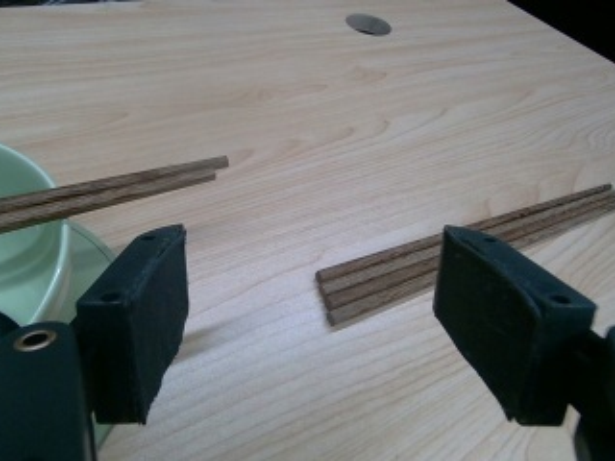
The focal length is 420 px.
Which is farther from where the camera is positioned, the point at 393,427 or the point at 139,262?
the point at 393,427

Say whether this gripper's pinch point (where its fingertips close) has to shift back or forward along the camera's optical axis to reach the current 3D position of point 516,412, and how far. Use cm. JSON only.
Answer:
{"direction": "back", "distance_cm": 3.9}

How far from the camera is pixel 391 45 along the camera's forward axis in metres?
0.424

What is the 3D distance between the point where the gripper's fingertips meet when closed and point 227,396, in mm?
94

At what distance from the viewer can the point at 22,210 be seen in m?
0.122

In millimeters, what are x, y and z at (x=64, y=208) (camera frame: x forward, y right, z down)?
(127, -78, -7)

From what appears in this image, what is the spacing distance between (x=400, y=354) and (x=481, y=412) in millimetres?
42

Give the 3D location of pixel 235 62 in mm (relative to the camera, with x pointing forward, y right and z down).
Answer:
(348, -61, -142)

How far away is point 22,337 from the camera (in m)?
0.062

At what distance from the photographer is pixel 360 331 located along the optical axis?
0.209m

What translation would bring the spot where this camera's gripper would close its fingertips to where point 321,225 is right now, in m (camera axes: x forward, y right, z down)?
(0.135, 0.008, -0.010)

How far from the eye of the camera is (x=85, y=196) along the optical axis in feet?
0.429

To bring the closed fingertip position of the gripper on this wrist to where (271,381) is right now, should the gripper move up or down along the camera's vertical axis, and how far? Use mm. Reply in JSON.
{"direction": "down", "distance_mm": 59}

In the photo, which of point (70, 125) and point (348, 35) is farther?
point (348, 35)

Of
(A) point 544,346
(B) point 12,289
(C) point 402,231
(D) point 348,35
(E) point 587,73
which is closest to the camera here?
(A) point 544,346

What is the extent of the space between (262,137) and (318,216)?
3.08 inches

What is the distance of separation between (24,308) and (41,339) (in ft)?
0.399

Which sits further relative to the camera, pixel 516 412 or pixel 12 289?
pixel 12 289

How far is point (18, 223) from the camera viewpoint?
0.120 meters

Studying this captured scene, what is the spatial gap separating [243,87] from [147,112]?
0.265 ft

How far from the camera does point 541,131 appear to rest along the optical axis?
0.369 meters

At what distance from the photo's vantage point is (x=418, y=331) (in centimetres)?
21.6

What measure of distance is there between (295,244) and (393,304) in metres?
0.061

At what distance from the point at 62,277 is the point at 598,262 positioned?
30.0cm

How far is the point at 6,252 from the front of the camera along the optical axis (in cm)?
16.3

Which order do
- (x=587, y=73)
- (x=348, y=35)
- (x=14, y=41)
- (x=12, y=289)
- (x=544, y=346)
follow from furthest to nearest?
(x=587, y=73) → (x=348, y=35) → (x=14, y=41) → (x=12, y=289) → (x=544, y=346)

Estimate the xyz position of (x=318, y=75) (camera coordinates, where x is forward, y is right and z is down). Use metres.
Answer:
(0.359, 0.008, -0.133)
